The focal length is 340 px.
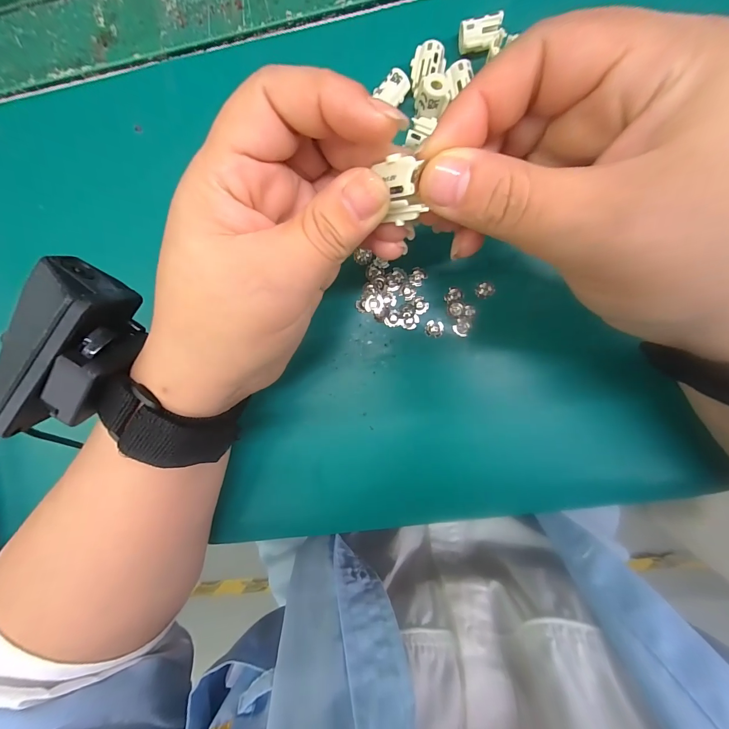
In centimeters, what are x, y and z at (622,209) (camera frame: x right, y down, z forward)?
(6.6, -4.0, 8.7)

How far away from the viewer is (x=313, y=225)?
113 mm

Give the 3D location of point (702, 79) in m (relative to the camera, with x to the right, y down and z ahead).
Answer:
(0.079, -0.067, 0.079)

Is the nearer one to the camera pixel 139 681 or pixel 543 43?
pixel 543 43

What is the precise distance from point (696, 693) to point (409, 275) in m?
0.23

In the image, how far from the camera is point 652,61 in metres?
0.08

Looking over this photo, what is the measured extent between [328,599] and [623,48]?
26.5cm

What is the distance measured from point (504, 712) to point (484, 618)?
3.7 cm

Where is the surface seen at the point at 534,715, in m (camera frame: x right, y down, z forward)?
(0.078, 0.161, 0.156)

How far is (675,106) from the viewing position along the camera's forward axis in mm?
82

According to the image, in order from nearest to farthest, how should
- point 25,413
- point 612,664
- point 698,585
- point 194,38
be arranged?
point 25,413 → point 612,664 → point 194,38 → point 698,585

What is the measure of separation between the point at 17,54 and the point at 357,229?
288 mm

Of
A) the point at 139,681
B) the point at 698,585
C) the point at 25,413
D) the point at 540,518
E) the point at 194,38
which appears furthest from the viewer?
the point at 698,585

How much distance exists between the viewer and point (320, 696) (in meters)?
0.16

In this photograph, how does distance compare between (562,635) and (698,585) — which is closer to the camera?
(562,635)

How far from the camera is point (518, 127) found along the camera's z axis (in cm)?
11.0

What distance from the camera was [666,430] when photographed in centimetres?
19.2

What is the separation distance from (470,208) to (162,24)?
9.72 inches

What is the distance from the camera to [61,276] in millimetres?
122

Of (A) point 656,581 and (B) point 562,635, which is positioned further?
(A) point 656,581

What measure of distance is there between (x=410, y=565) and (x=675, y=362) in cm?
20.9

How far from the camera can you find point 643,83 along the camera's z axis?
83 millimetres

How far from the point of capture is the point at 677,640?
0.15m
